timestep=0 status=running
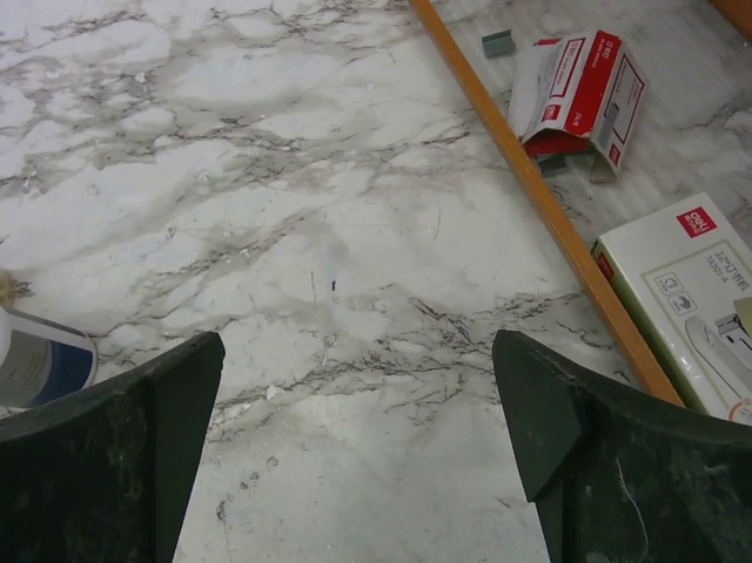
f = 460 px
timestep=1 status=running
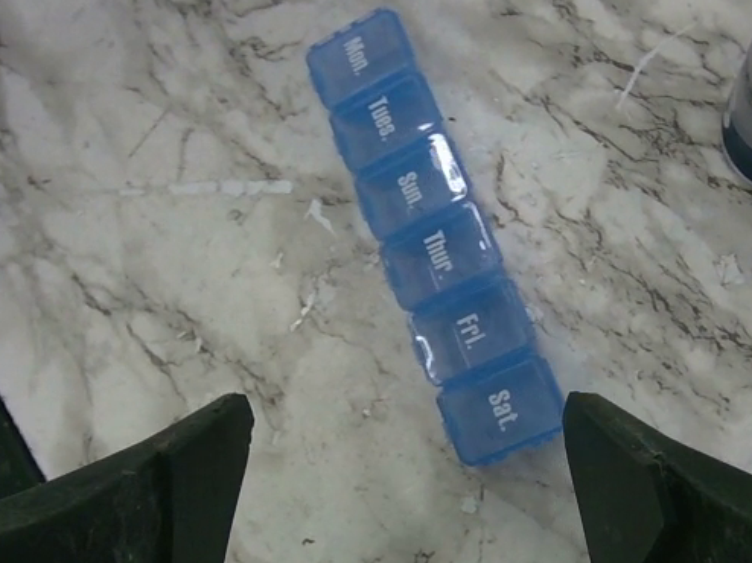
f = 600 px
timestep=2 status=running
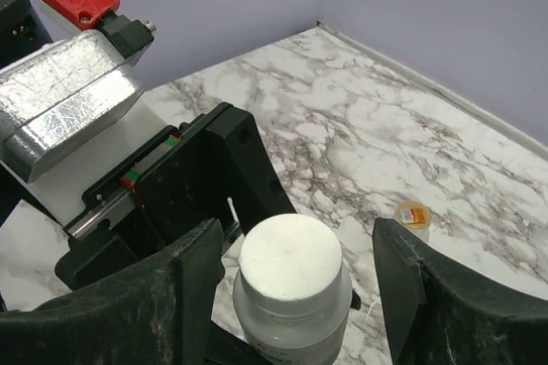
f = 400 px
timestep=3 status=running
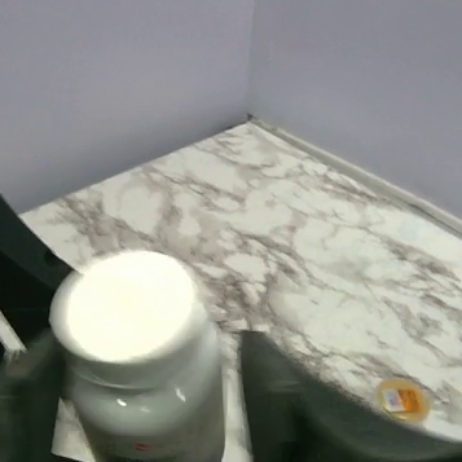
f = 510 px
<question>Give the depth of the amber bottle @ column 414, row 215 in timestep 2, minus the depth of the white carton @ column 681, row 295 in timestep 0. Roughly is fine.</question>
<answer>8 inches</answer>
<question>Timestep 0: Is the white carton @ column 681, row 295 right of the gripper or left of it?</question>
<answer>Right</answer>
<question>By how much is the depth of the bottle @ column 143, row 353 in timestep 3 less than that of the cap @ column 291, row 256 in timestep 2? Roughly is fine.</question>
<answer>1 inch</answer>
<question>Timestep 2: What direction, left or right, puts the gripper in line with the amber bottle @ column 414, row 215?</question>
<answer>Right</answer>
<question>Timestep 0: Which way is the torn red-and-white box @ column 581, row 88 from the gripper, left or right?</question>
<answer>Right</answer>
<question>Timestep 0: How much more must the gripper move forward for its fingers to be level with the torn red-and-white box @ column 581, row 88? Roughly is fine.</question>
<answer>6 inches</answer>
